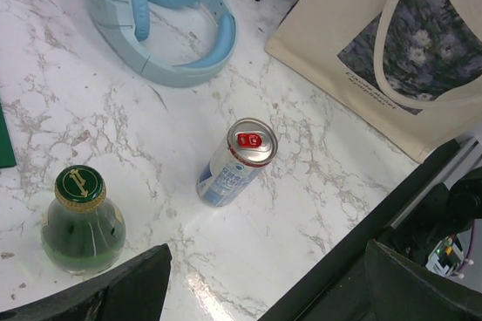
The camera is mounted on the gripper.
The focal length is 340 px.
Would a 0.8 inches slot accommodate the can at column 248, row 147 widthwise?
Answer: no
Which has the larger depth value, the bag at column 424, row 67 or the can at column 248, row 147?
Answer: The bag.
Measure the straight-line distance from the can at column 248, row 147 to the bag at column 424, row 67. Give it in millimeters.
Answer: The distance is about 294 millimeters.
